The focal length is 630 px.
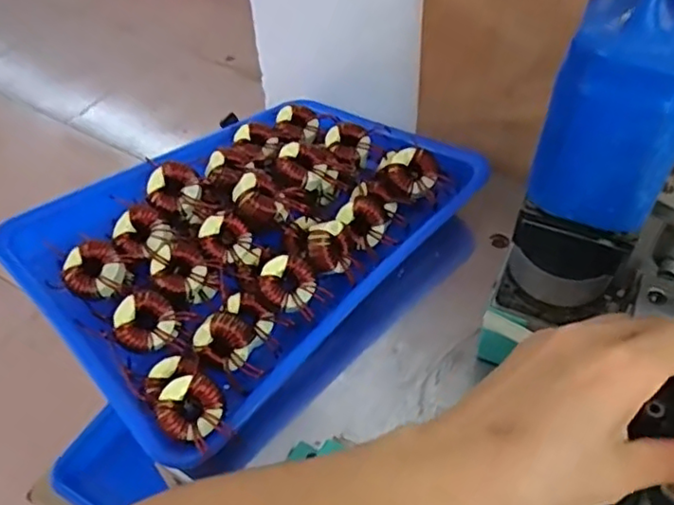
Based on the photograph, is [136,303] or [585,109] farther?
[136,303]

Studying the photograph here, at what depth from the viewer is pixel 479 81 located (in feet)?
1.728

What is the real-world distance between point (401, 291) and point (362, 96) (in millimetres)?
351

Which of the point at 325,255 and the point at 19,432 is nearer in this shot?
the point at 325,255

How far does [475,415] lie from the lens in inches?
10.44

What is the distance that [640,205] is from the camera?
0.305m

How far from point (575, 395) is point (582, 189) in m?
0.105

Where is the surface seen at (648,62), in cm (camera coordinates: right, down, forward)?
(12.4, -7.6, 25.2)

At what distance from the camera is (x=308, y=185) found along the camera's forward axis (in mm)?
495

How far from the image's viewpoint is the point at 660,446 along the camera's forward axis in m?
0.269

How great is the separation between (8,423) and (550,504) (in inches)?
74.81

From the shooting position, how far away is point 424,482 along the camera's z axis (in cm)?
25.7

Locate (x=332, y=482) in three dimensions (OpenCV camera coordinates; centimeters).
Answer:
(-0.2, 10.0, 27.4)

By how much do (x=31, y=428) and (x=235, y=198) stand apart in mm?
1696

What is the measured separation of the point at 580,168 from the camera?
29.5cm

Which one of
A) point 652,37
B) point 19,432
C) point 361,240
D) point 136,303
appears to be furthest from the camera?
point 19,432

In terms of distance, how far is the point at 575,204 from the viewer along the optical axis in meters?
0.309

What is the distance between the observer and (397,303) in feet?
1.644

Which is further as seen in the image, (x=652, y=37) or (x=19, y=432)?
(x=19, y=432)

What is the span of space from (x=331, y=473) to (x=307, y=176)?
261 mm

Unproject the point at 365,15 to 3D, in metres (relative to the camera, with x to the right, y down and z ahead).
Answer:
(0.032, -0.267, 0.712)

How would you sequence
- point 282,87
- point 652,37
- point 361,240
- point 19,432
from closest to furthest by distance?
point 652,37, point 361,240, point 282,87, point 19,432

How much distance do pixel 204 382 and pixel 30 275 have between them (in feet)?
0.582
